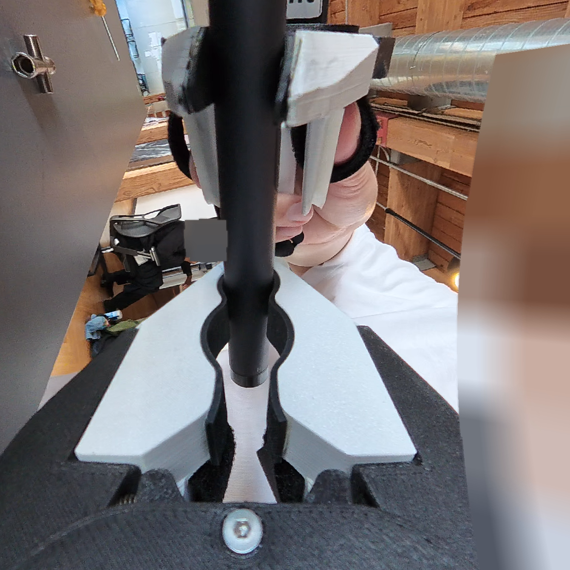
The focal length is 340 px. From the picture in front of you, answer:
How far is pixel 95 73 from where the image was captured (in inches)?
13.47

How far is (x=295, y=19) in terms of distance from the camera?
0.628ft

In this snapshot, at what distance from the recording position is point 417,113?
2840 millimetres

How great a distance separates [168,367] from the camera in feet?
0.263

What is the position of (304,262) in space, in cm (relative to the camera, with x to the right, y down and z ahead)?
(1.9, -2.4, 36.5)

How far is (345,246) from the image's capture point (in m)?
0.394

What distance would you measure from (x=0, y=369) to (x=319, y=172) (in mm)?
120

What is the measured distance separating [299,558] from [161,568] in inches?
0.74

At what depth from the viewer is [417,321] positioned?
0.315 meters

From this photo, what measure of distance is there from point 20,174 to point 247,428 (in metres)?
0.195

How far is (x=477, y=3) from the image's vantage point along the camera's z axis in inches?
103.34

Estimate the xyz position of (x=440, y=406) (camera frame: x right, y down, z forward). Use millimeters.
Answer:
(33, 26, 76)

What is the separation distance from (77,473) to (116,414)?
1.3 centimetres

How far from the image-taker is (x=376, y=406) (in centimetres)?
7.4

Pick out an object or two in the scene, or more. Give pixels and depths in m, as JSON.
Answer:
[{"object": "metal T-shaped socket key", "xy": [35, 63], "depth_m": 0.159}, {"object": "black pen-shaped power screwdriver", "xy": [244, 105], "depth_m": 0.081}]
